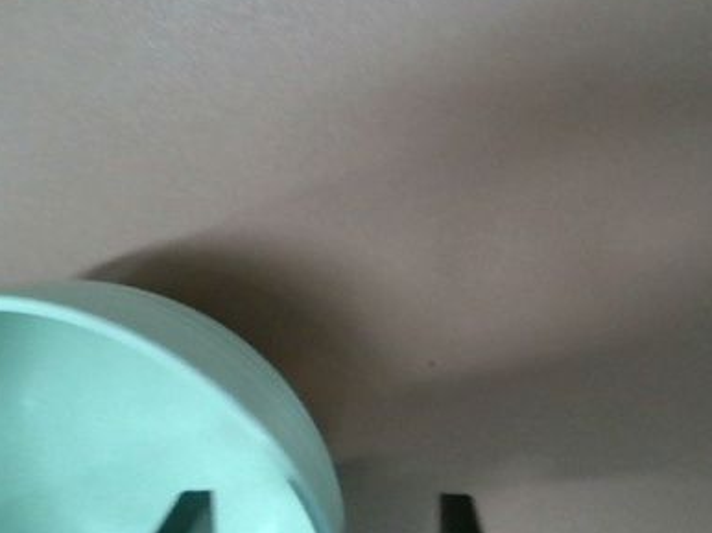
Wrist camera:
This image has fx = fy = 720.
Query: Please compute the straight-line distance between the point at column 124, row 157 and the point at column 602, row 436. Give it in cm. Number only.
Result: 14.5
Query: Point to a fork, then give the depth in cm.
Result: No fork visible
